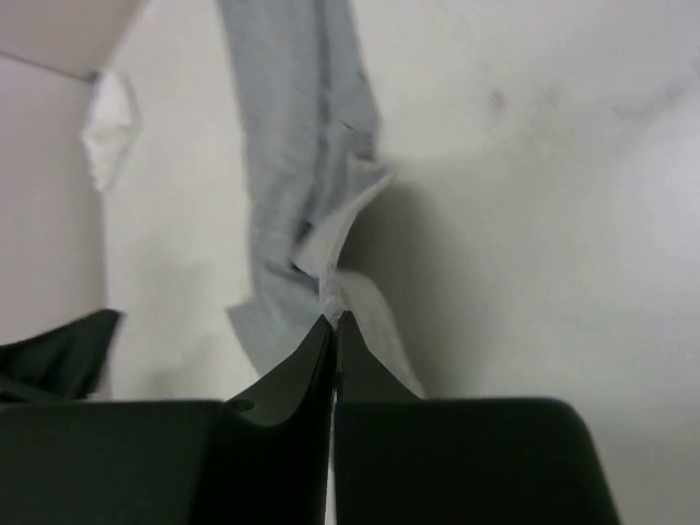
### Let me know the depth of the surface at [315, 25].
About 14.6 in from the camera.

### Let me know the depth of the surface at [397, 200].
About 12.0 in from the camera.

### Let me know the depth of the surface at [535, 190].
About 9.4 in from the camera.

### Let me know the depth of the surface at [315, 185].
About 14.1 in from the camera.

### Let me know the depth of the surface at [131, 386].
About 25.3 in from the camera.

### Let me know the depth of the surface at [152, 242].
About 23.7 in from the camera.

